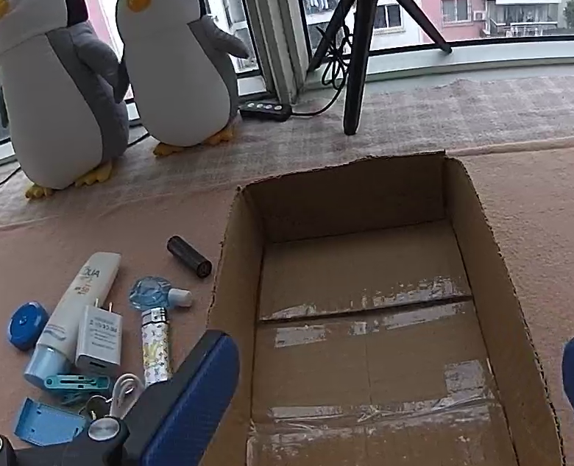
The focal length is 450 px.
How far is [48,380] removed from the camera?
11.96 inches

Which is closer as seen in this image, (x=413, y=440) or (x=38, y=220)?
(x=413, y=440)

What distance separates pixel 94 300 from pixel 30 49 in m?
0.309

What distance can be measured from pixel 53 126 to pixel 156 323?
1.010 ft

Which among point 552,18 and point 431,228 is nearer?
point 431,228

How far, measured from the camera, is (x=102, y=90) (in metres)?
0.507

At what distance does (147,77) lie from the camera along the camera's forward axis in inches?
18.65

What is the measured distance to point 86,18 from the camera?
1.607ft

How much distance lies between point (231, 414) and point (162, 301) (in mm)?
132

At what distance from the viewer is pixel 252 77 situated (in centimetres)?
58.7

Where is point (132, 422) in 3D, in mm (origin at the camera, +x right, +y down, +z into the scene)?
(-32, 37, 81)

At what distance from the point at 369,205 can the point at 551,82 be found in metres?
0.331

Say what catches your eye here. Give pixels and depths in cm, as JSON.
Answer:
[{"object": "cardboard box", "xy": [506, 289], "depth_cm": 22.5}]

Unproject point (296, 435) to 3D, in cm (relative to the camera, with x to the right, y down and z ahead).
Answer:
(0.1, 12.0, 25.4)

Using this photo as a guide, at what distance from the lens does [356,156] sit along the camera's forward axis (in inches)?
17.42

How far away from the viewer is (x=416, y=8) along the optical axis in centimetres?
45.2

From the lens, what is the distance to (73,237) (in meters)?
0.466

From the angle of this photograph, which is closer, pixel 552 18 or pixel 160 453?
pixel 160 453
